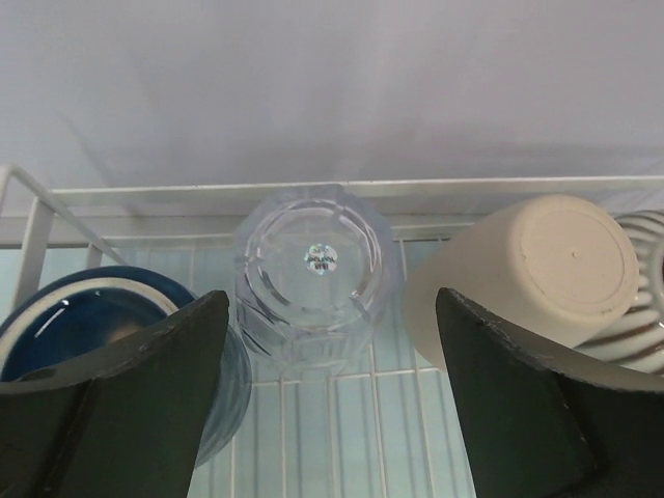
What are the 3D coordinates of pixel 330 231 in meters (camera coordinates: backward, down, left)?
(-0.165, -0.008, 0.002)

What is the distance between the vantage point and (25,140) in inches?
8.29

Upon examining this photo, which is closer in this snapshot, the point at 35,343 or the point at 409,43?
the point at 35,343

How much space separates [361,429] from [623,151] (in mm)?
244

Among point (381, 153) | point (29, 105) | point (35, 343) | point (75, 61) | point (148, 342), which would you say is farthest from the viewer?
point (381, 153)

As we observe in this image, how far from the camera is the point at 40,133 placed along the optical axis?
20.6 centimetres

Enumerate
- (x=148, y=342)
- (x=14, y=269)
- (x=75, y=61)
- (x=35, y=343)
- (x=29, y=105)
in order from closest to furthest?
1. (x=148, y=342)
2. (x=35, y=343)
3. (x=75, y=61)
4. (x=29, y=105)
5. (x=14, y=269)

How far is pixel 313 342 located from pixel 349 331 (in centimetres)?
1.5

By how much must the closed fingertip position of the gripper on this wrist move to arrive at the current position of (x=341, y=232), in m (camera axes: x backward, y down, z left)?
(-0.016, -0.026, -0.004)

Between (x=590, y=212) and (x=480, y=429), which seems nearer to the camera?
(x=480, y=429)

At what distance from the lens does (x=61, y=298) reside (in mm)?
145

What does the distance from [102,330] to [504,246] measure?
0.493 ft

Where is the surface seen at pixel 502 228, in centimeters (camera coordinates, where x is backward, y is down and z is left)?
(-15.6, -0.9, -6.4)

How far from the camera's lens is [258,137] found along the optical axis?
222 millimetres

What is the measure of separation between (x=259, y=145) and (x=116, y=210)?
130 mm

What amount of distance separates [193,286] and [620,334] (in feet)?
0.798

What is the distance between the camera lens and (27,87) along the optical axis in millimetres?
177

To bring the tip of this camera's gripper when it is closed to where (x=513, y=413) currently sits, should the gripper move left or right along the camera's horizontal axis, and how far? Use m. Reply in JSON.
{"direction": "right", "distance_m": 0.040}

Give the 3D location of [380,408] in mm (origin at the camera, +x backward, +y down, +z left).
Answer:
(-263, 102, -29)

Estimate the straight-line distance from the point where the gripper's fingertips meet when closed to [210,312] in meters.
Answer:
0.043

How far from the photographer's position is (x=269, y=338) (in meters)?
0.169

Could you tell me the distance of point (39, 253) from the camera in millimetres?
178

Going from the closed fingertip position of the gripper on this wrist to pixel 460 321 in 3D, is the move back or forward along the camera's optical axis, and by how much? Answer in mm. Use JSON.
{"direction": "back", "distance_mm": 27}

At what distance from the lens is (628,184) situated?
0.221m

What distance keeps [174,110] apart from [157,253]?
11.9 centimetres

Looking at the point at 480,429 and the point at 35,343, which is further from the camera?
the point at 35,343

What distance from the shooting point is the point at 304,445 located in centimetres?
25.1
